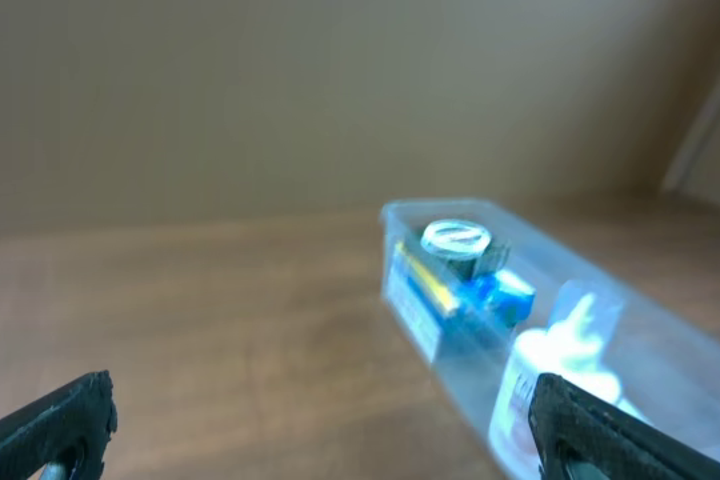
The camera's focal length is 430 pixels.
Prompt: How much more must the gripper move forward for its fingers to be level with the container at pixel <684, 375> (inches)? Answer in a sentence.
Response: The fingertips would draw level with the container at pixel <684, 375> after a forward move of 8.9 in.

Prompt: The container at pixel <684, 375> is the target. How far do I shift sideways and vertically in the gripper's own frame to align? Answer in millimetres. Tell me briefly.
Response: You'd move 325 mm to the right and 208 mm down.

